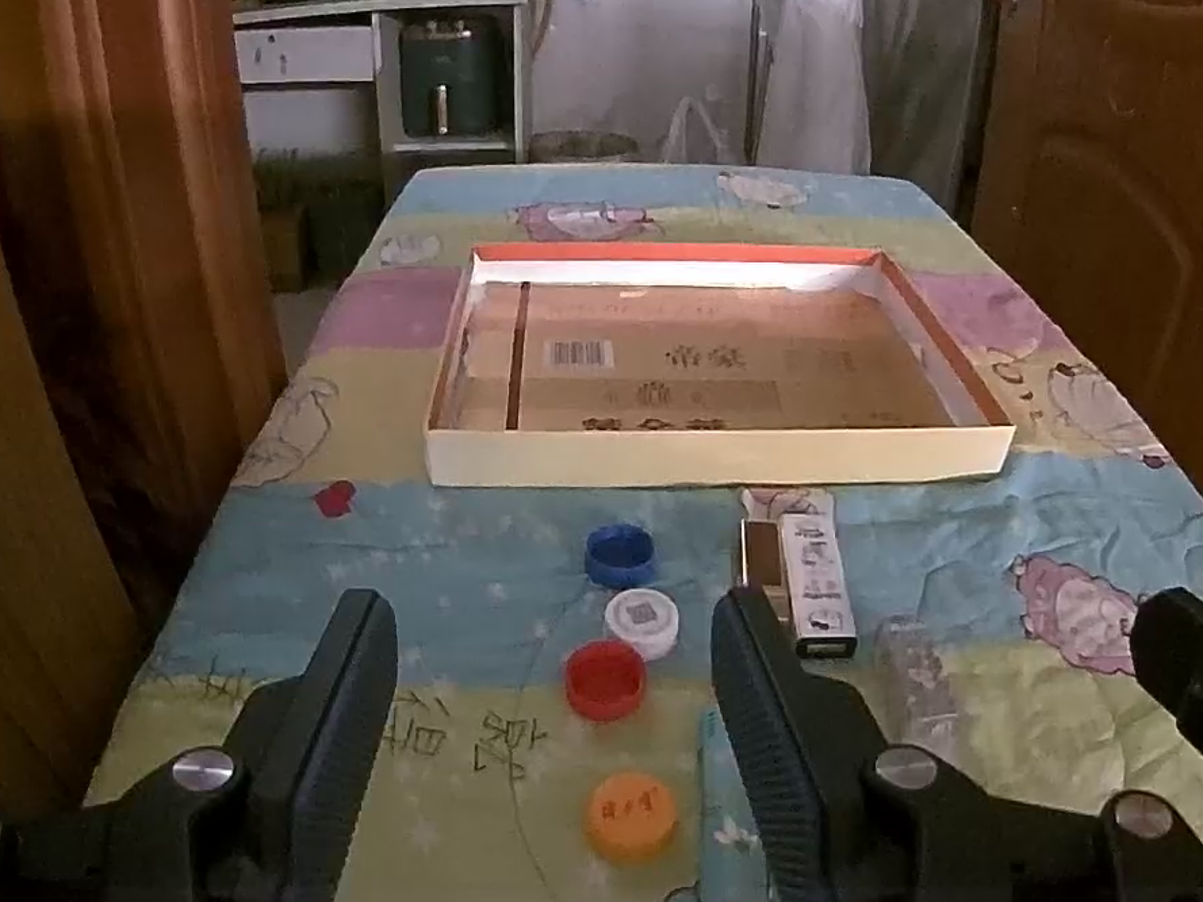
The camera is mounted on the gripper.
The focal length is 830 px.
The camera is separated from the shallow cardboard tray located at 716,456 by 38.6 cm.
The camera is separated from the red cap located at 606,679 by 29.2 cm.
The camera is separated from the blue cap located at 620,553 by 35.1 cm.
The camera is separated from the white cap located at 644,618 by 31.4 cm.
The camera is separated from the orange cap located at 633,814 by 24.1 cm.
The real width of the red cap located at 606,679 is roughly 3.1 cm.
